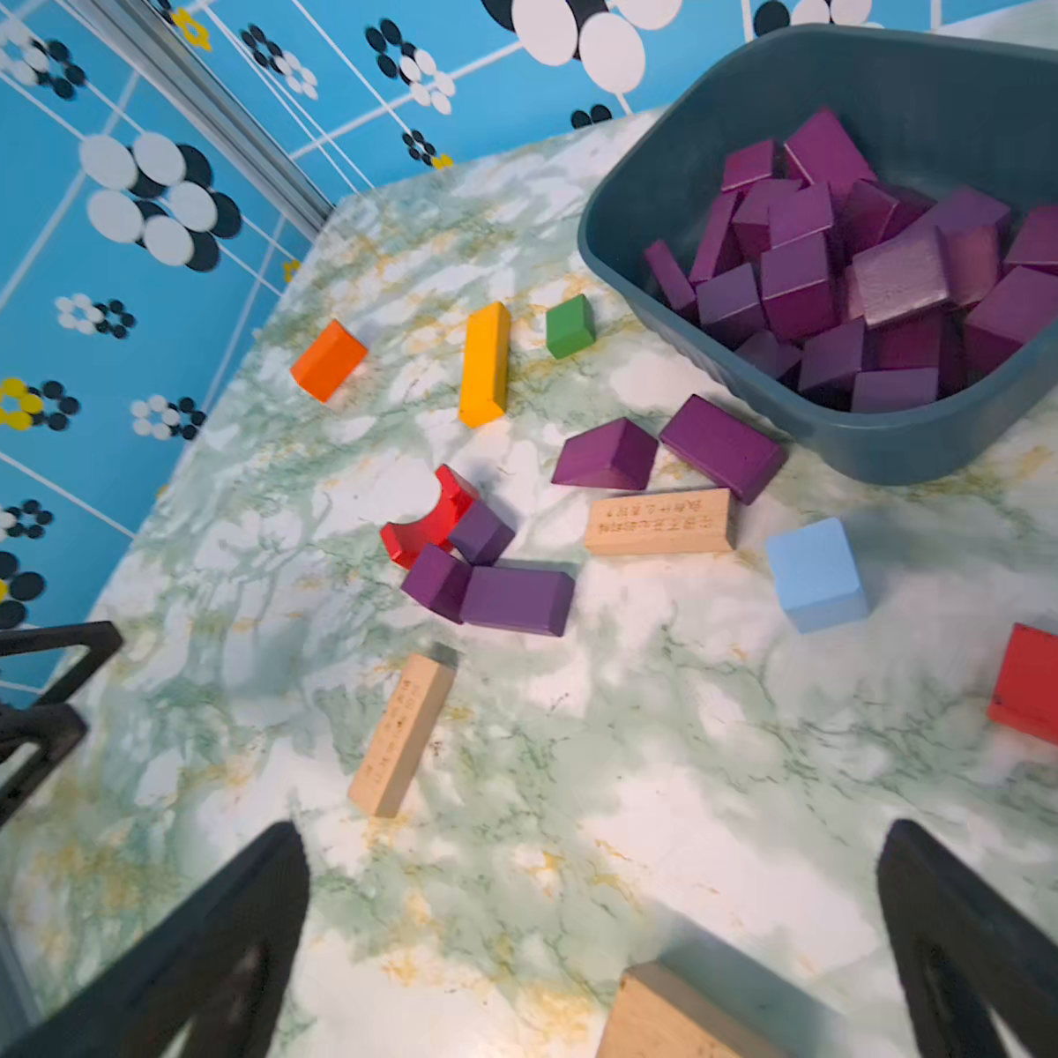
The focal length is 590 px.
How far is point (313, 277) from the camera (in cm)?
63.9
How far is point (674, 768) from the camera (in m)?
0.245
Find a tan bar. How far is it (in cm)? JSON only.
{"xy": [416, 699], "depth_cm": 30.7}
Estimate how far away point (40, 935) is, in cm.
39.7
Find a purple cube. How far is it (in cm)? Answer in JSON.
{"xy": [716, 443], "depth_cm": 28.6}
